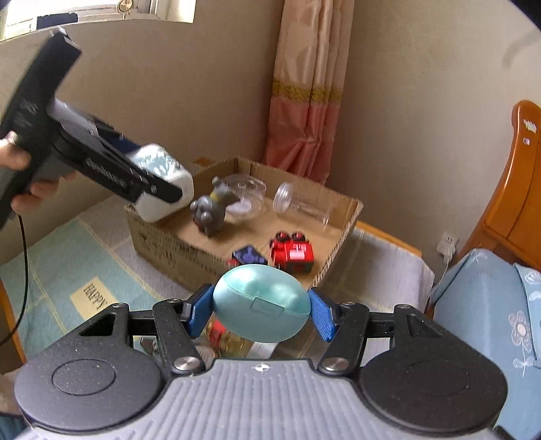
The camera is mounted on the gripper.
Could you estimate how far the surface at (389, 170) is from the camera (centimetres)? 95.5
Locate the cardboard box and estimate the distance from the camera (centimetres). (162, 244), 27.8 centimeters
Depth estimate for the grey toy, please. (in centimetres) 34.0
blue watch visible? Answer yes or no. no
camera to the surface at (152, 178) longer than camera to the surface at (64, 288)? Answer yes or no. no
